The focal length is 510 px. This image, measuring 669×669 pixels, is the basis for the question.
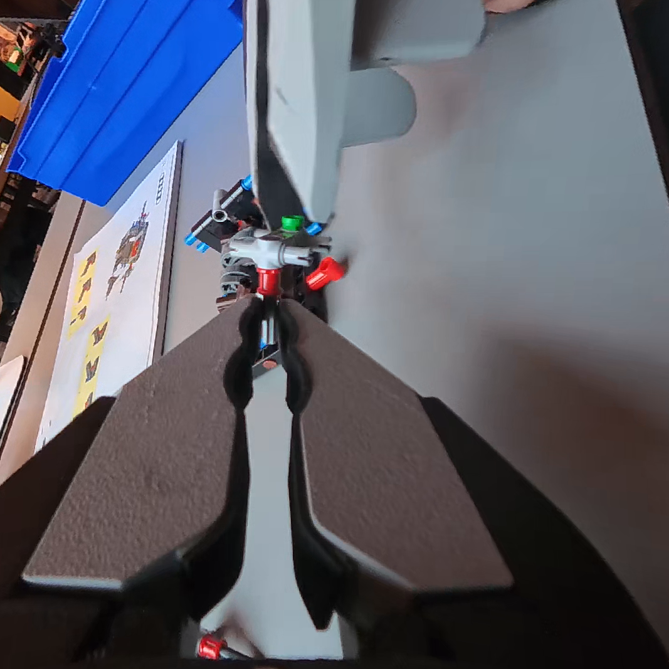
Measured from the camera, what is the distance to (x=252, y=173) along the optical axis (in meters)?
0.161

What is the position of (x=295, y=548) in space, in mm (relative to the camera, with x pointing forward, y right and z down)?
(78, -7, 34)

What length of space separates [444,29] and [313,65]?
1.65 inches

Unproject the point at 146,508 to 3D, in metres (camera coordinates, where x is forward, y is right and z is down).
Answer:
(0.070, -0.028, 0.025)

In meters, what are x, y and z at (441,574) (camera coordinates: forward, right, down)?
(0.067, 0.013, 0.031)

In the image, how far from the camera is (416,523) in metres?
0.073

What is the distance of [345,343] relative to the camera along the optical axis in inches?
4.39

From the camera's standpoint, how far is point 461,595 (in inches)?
2.56

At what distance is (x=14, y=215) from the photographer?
2.007 m

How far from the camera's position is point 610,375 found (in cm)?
13.6

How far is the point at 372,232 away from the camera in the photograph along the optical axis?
0.718ft

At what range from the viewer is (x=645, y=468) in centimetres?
12.4

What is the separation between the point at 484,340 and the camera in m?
0.164
